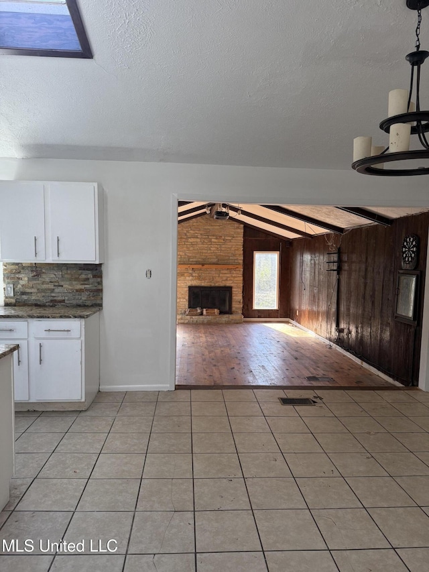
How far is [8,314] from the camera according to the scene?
10.8 feet

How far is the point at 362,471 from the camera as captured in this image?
2535 mm

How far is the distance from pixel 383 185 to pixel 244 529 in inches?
139

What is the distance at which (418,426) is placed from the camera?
3.26 metres

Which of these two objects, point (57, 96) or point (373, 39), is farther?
point (57, 96)

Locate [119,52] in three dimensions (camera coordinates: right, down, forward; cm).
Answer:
(-50, -124, 203)

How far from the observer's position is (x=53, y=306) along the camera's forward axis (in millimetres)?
3877

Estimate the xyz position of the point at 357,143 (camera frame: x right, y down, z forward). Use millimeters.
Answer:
(630, -628, 1681)

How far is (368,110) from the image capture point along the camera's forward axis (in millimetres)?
2588

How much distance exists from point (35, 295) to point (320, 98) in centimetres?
316

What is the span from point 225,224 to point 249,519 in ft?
28.0

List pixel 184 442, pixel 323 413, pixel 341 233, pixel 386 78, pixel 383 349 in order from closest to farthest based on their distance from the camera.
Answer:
pixel 386 78 → pixel 184 442 → pixel 323 413 → pixel 383 349 → pixel 341 233

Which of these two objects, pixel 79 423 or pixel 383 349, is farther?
pixel 383 349

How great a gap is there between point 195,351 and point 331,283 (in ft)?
9.74

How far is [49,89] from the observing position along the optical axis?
8.05 ft

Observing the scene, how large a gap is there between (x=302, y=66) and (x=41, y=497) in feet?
9.34

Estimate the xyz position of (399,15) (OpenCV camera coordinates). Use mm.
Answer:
(815, -1188, 1680)

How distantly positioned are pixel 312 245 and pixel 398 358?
160 inches

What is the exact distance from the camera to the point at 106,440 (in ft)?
9.46

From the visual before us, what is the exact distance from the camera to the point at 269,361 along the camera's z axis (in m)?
5.81

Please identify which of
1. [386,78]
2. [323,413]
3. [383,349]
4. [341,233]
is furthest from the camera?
[341,233]

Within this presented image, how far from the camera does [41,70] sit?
2.24 meters

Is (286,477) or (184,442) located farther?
(184,442)
